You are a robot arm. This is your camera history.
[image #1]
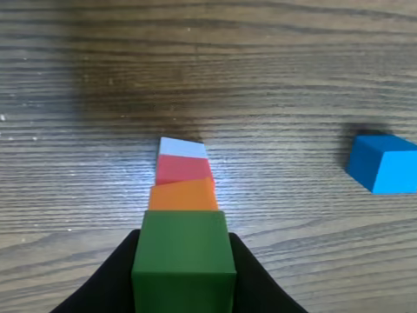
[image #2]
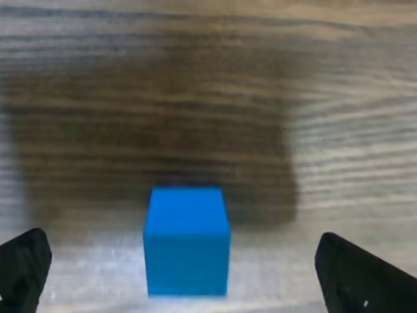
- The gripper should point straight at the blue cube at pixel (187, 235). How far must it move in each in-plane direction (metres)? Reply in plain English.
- Pointing the fingers straight at the blue cube at pixel (187, 235) calls for a shift of 0.001 m to the right and 0.016 m up.
